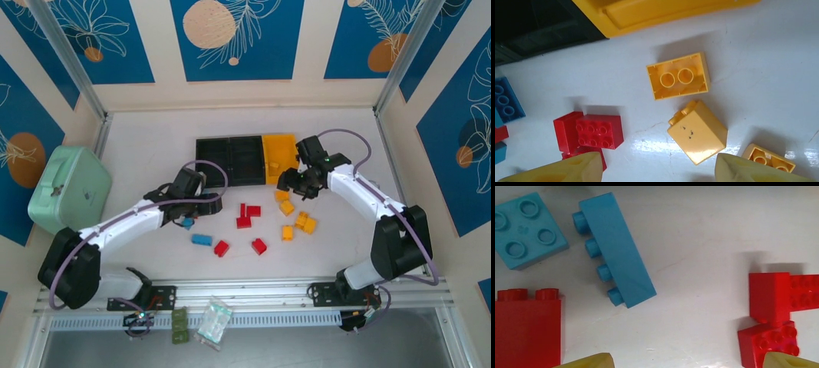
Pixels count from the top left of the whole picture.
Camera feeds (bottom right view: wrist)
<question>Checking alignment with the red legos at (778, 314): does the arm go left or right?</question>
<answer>right</answer>
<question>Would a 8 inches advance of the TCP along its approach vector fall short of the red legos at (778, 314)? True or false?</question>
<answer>false</answer>
